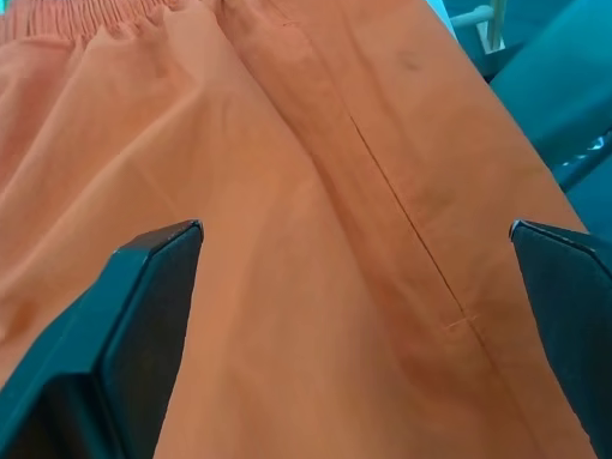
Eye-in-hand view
Of the pair the surface at x=319, y=36 and the surface at x=125, y=197, the one farther out is the surface at x=319, y=36.
Between the surface at x=373, y=297 and the surface at x=163, y=307, the lens is nearest to the surface at x=163, y=307.
Judging by eye, the surface at x=243, y=201 is 7 in from the camera.
The surface at x=345, y=84 sits 7 in from the camera.
